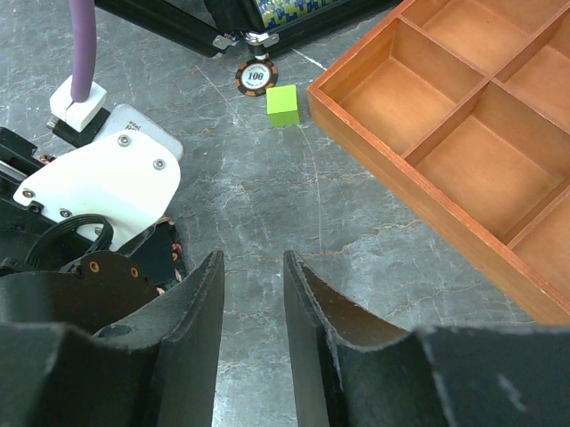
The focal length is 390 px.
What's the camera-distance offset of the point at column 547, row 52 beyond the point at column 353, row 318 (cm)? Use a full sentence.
In this image, the point at column 547, row 52 is behind the point at column 353, row 318 by roughly 23.6 centimetres.

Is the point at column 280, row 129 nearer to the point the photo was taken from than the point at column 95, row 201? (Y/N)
N.

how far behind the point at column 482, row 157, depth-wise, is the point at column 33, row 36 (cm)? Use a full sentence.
Along the optical axis, the point at column 33, row 36 is offset behind the point at column 482, row 157 by 11.9 centimetres.

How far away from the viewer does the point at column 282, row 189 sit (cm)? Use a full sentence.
The distance from the camera to the point at column 282, row 189 comes out to 32.3 centimetres.

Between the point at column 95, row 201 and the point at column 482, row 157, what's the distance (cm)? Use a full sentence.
Measured in 3D, the distance from the point at column 95, row 201 to the point at column 482, row 157 is 27.3 centimetres.

